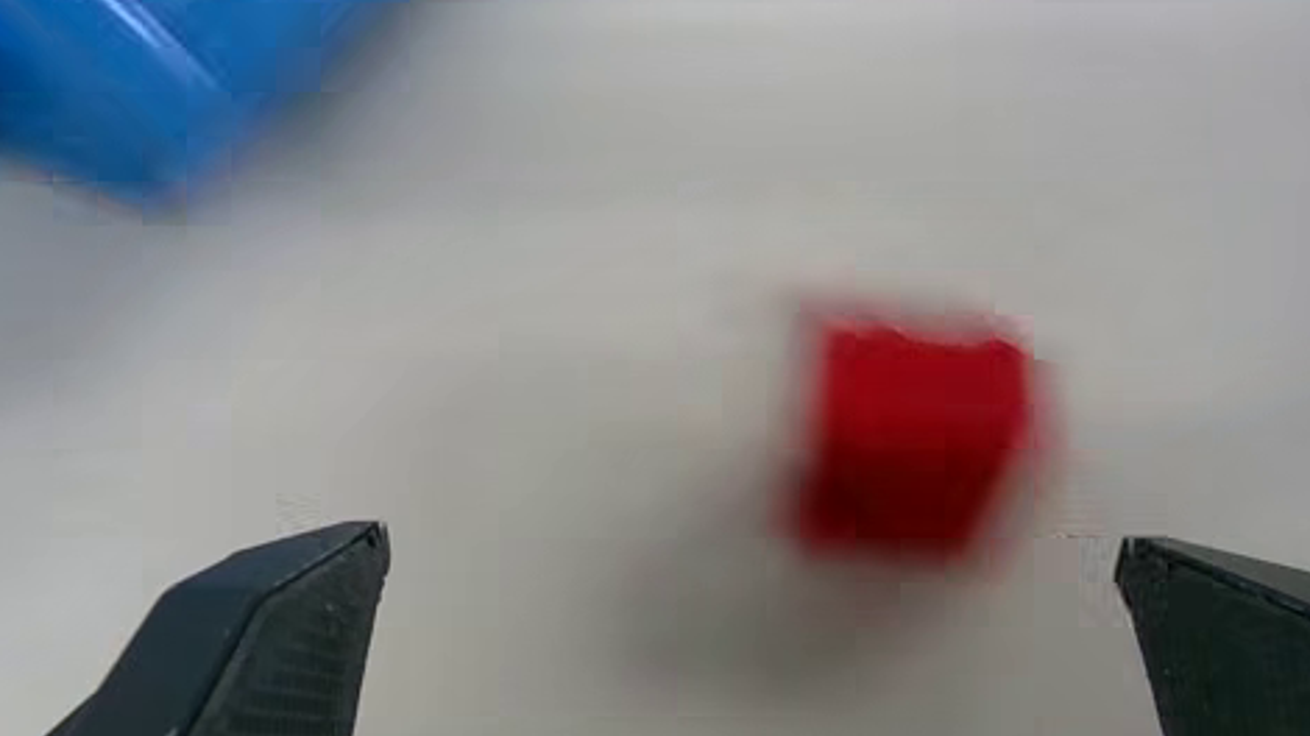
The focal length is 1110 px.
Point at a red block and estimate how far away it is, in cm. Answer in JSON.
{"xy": [915, 416], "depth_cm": 14.3}
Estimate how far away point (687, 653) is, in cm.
14.9
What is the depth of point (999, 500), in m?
0.15
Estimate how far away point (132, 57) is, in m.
0.16
